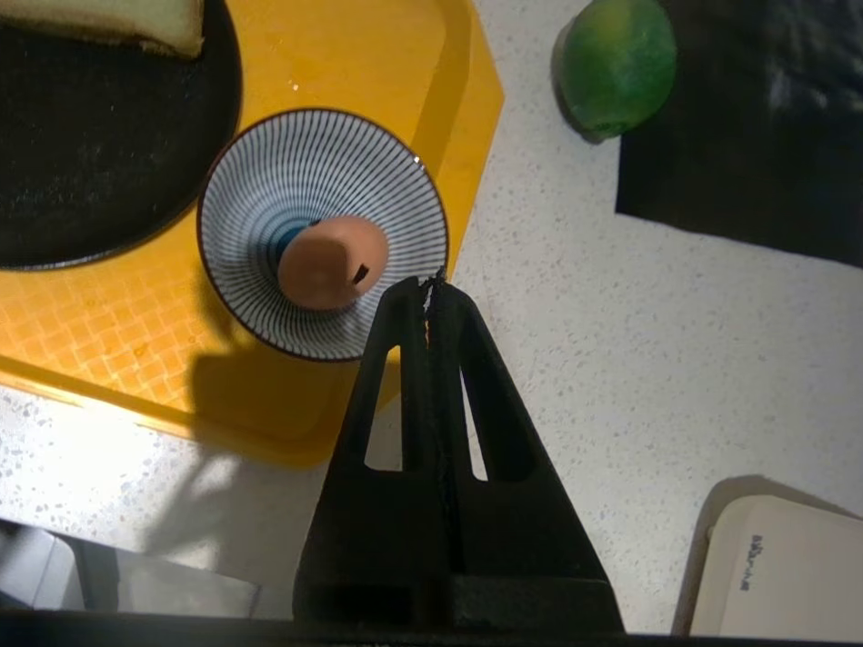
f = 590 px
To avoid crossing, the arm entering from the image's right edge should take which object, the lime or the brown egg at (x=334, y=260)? The lime.
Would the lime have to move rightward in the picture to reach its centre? No.
